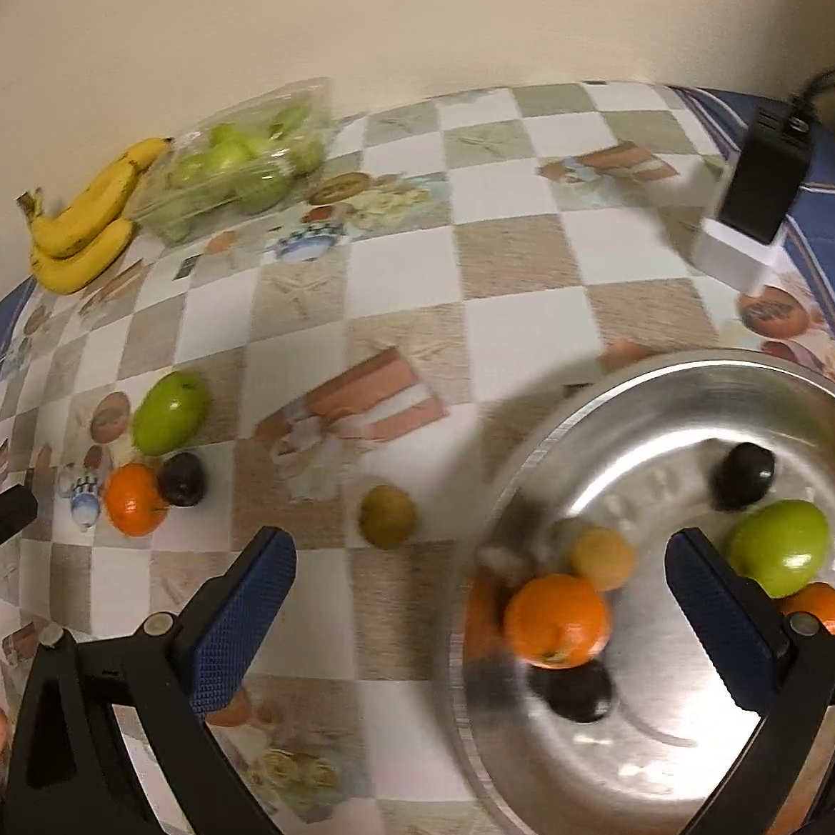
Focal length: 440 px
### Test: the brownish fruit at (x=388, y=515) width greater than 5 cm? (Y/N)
N.

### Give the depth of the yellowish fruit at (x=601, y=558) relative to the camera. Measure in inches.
Its depth is about 6.0 in.

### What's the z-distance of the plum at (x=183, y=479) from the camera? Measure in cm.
It's roughly 18.5 cm from the lens.

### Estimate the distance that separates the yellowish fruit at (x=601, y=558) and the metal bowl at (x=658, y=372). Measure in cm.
About 7.7 cm apart.

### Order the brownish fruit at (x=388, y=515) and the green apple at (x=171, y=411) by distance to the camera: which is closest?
The nearer one is the brownish fruit.

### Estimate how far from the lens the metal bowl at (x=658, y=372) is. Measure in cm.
16.6 cm, roughly.

